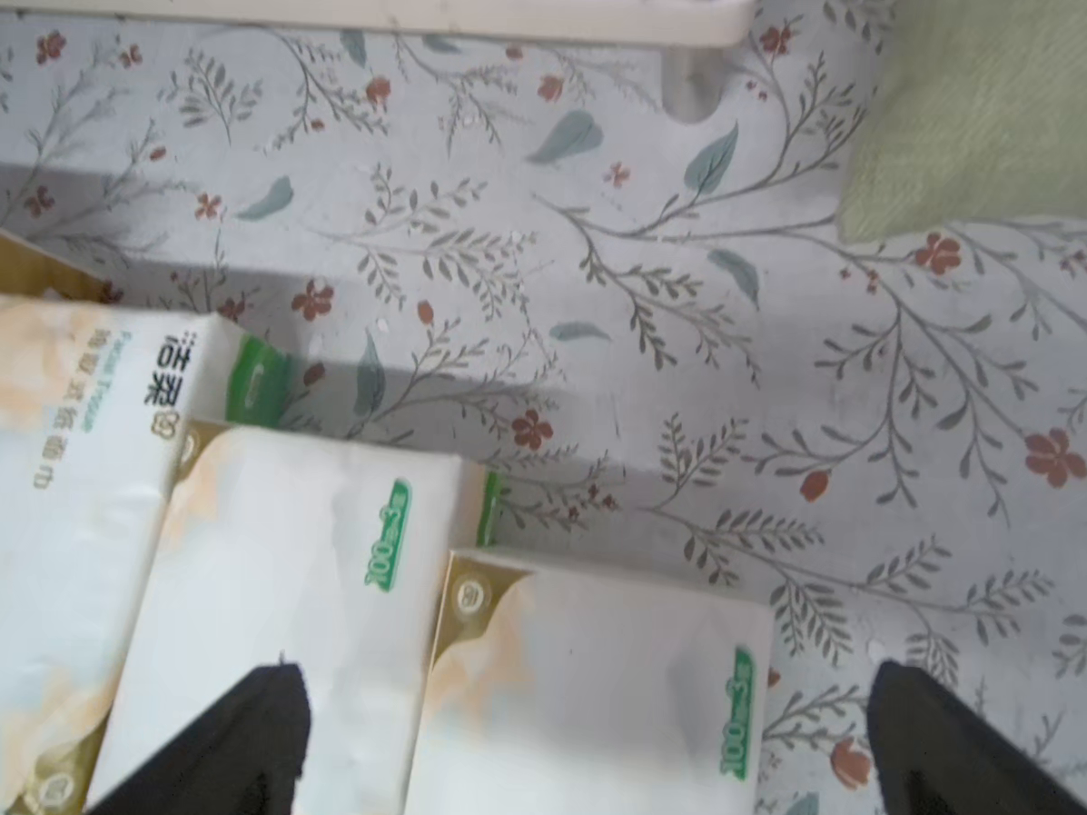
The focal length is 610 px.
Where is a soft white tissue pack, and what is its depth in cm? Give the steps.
Pixel: (312, 530)
Opposite edges: (137, 622), (421, 701)
Span in pixels = √((421 − 137)² + (701 − 622)²) = 295 px
Real span ≈ 8.4 cm
Depth = focal length × real span ÷ span in pixels = 610 × 8.4 ÷ 295 = 17.4 cm
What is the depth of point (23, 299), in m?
0.204
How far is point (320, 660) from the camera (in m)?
0.160
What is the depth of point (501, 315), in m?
0.242
